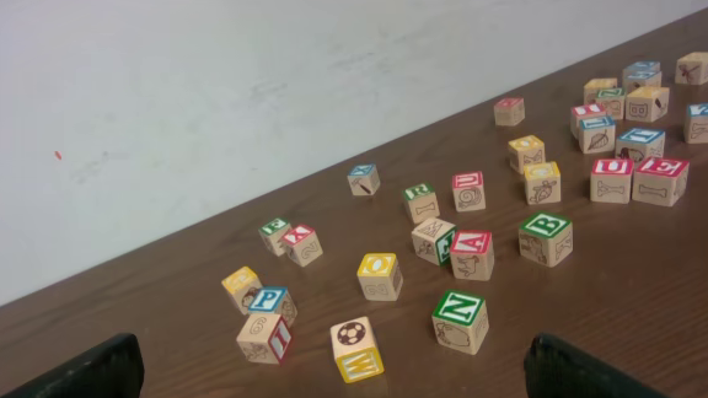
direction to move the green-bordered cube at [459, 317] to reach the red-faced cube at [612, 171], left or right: right
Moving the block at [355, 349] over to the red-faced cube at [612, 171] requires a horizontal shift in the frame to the right.
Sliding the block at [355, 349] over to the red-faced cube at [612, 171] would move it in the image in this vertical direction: up.
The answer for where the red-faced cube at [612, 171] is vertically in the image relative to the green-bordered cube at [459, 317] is up.
